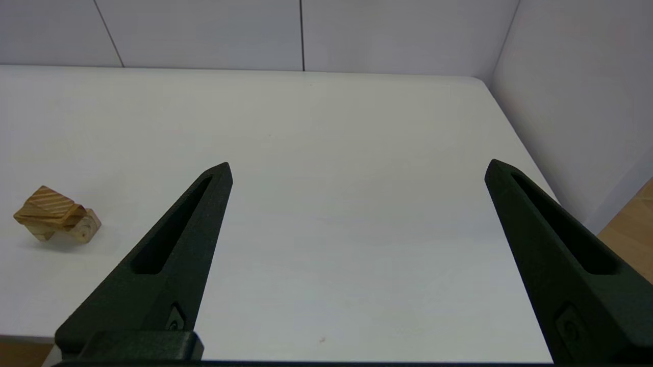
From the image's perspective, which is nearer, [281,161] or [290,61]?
[281,161]

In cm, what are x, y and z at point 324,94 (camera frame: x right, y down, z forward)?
(-0.6, -17.9, 63.9)

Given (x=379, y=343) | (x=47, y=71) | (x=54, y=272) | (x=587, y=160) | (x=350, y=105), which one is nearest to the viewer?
(x=379, y=343)

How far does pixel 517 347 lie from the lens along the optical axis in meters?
0.29

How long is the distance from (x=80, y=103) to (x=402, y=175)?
609mm

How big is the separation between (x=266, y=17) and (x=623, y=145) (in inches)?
23.19

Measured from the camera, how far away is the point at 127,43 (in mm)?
692

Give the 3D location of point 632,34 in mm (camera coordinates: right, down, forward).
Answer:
(328, -162, 353)

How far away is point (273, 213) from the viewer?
0.41 metres

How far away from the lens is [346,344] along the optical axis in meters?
0.29

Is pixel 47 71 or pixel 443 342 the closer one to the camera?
pixel 443 342

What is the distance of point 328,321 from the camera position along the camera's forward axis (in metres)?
0.31

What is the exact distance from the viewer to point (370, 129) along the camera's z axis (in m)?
0.55

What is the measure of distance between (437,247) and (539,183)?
0.20 metres

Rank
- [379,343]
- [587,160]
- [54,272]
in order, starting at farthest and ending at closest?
1. [587,160]
2. [54,272]
3. [379,343]

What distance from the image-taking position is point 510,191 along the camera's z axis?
0.11m

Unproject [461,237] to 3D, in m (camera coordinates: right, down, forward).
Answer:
(0.156, 0.060, 0.379)

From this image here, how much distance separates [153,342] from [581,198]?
0.51 meters

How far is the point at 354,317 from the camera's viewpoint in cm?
31.0

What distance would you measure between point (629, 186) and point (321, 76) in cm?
53.5

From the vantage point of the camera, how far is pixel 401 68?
2.269ft

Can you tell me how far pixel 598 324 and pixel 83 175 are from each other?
568 millimetres
